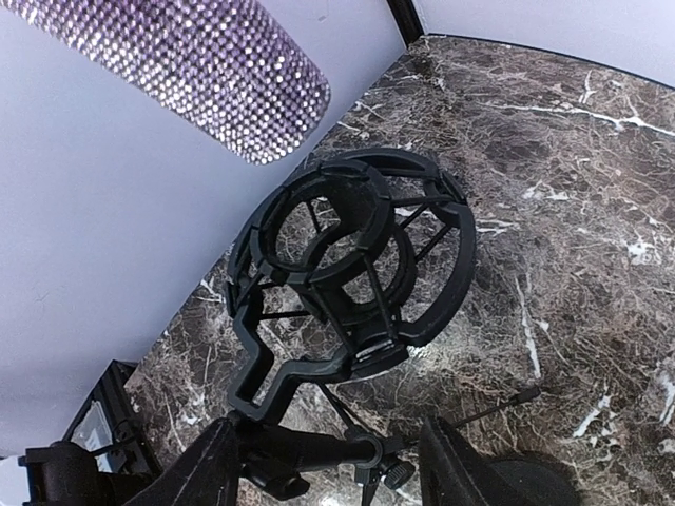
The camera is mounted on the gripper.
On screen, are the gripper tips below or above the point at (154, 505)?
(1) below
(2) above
2

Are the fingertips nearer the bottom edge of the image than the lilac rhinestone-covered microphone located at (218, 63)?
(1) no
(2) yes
2

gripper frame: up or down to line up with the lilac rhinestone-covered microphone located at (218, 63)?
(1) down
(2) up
2

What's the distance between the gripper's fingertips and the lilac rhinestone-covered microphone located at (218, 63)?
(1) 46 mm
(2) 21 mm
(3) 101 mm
3

